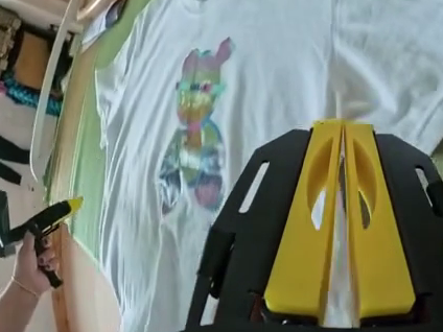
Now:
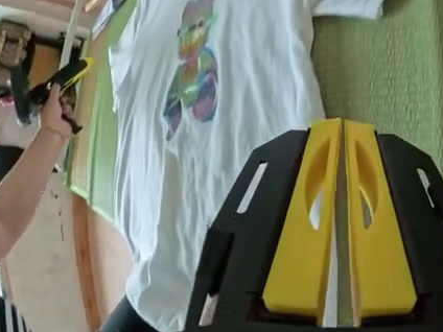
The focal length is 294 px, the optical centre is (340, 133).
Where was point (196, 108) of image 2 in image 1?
[199, 190]
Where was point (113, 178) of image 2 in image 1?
[99, 220]
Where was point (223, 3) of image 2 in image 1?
[233, 72]
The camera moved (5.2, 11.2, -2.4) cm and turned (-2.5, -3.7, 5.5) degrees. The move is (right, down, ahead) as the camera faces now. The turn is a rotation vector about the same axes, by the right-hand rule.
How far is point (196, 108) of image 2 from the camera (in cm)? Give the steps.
Same point in image 1: (199, 190)
Lens distortion: too large to triangulate
Depth by eye ~ 38.7 cm
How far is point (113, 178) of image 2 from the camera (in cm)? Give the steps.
Same point in image 1: (99, 220)
Lens distortion: too large to triangulate
Depth by eye ~ 56.3 cm
